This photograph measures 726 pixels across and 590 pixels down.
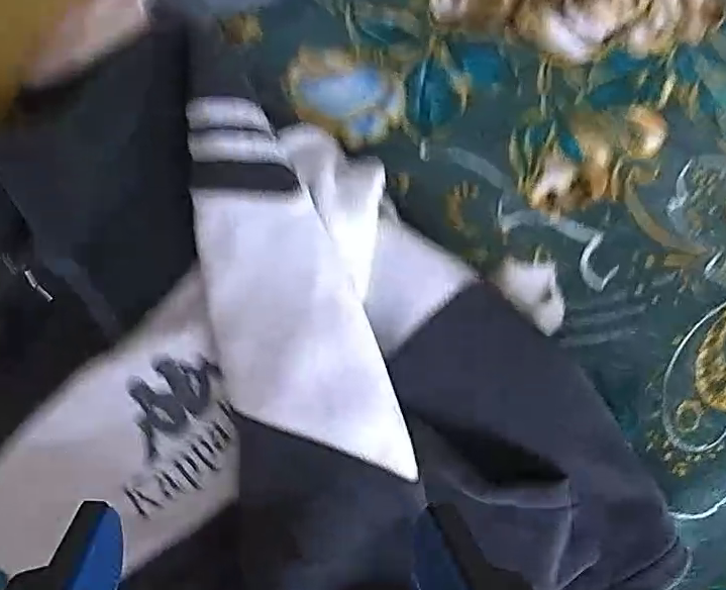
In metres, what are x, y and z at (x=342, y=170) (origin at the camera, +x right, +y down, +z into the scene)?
(-0.010, -0.070, 0.344)

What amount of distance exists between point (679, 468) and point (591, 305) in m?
0.101

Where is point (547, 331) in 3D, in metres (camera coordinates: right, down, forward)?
(0.100, 0.018, 0.324)

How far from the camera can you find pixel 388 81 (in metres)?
0.375

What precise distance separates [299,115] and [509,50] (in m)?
0.142

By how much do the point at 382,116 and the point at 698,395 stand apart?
24.5 cm

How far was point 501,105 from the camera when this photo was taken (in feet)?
1.186

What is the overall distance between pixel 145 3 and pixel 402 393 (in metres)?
0.303

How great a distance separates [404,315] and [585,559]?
0.526 ft

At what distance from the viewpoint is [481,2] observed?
0.382m

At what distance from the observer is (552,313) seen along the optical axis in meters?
0.326

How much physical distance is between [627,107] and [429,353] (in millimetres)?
200

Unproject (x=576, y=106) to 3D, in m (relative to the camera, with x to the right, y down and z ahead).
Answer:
(0.134, -0.116, 0.355)

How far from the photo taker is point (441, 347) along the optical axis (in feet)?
1.047

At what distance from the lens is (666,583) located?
278 mm

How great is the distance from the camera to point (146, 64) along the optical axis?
36.1 cm

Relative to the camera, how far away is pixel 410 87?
0.372 metres

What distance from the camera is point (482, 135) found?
0.358 metres
